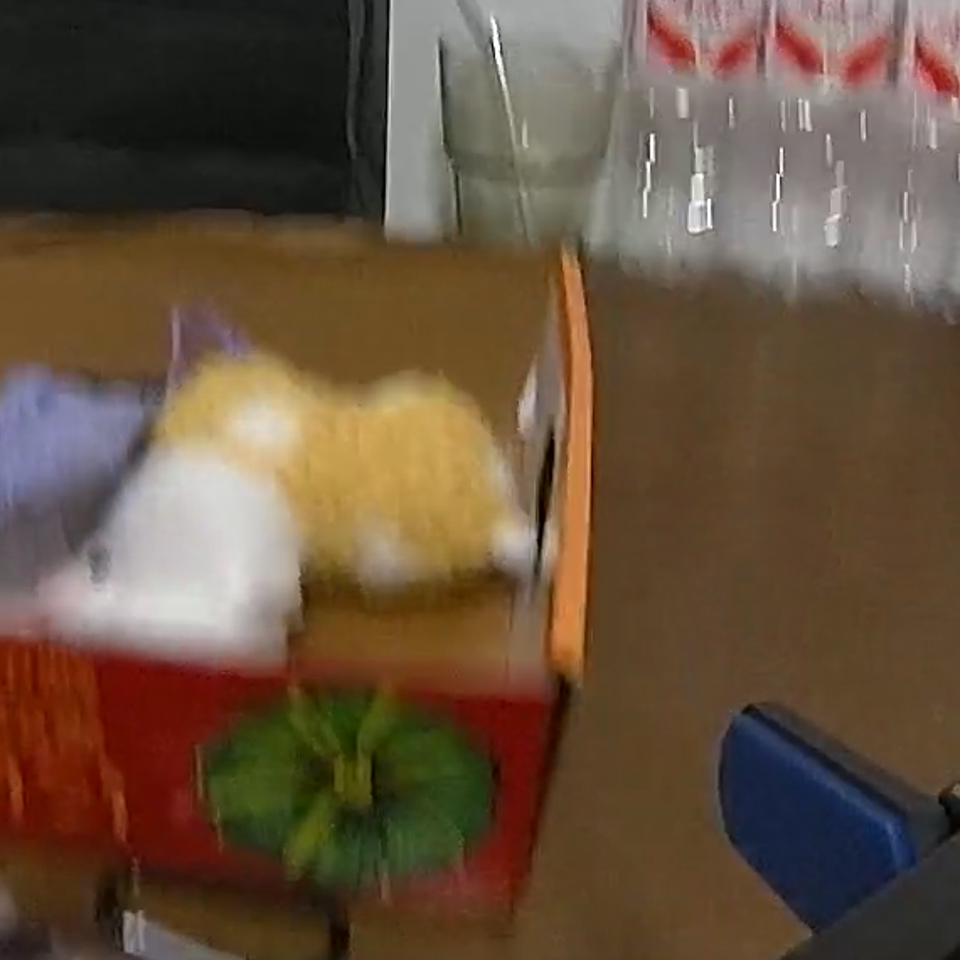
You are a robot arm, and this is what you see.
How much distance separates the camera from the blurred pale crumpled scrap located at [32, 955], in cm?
~24.4 cm.
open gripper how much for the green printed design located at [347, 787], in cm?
~5.9 cm.
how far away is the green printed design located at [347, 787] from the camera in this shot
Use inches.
~9.5 in.
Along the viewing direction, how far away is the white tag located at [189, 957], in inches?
~9.7 in.
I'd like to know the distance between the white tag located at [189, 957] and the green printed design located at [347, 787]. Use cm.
~5.3 cm.
